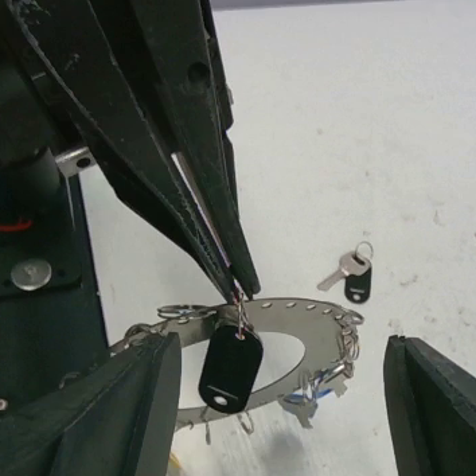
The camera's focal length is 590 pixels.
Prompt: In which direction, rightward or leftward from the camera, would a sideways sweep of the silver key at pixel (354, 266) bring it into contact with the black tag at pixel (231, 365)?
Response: leftward

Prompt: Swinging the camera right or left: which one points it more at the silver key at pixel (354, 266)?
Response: right

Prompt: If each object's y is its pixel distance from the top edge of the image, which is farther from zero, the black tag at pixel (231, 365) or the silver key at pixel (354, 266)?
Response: the black tag

